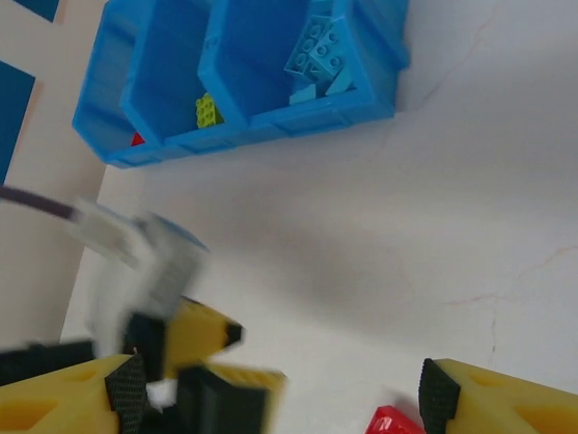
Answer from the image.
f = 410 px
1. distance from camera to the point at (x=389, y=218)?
The point at (x=389, y=218) sits about 13.6 in away.
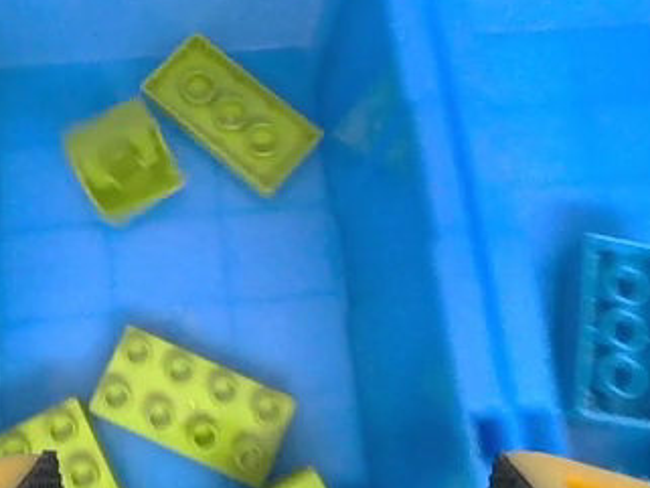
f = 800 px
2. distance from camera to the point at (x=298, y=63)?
The point at (x=298, y=63) sits about 12.4 in away.
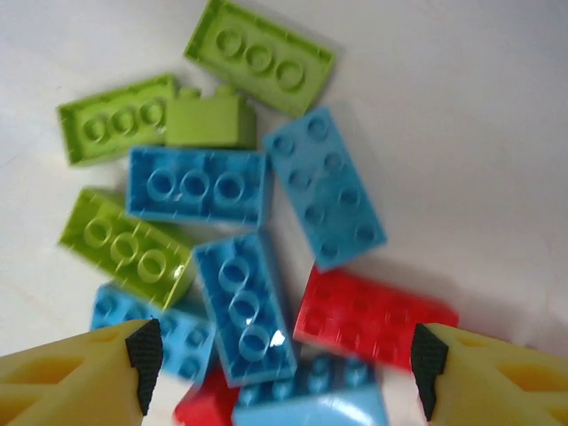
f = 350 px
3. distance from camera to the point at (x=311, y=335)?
The point at (x=311, y=335) sits about 6.0 in away.
